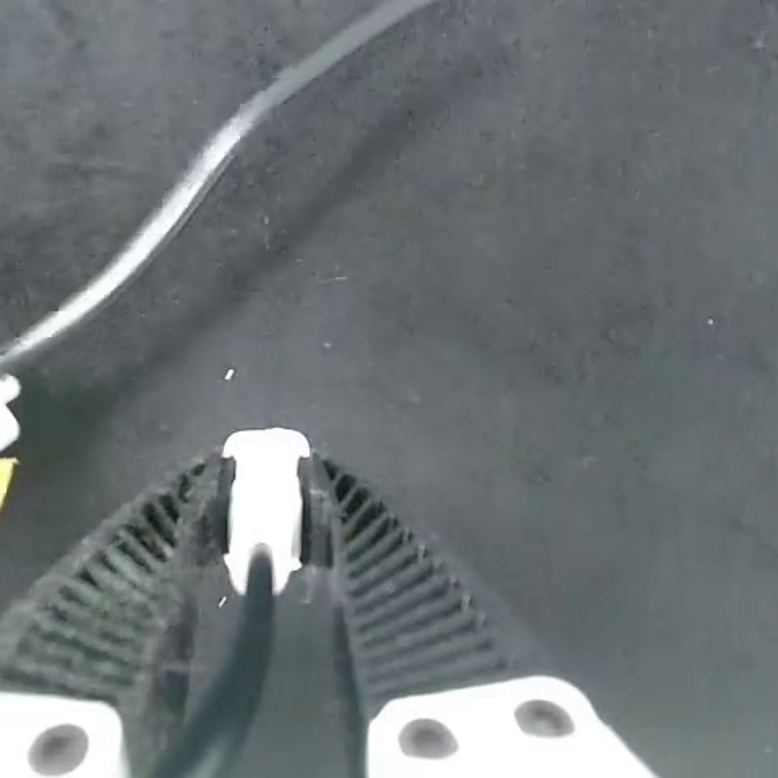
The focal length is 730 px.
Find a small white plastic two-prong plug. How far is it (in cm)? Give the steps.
Location: (266, 511)
Edges: (227, 511), (307, 511)
Span in pixels = 307 − 227 = 80 px
True span ≈ 1.3 cm
Depth = focal length × true span ÷ span in pixels = 730 × 1.3 ÷ 80 = 11.9 cm
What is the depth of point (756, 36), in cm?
17.8
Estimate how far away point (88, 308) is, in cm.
16.9
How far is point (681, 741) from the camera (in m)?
0.195
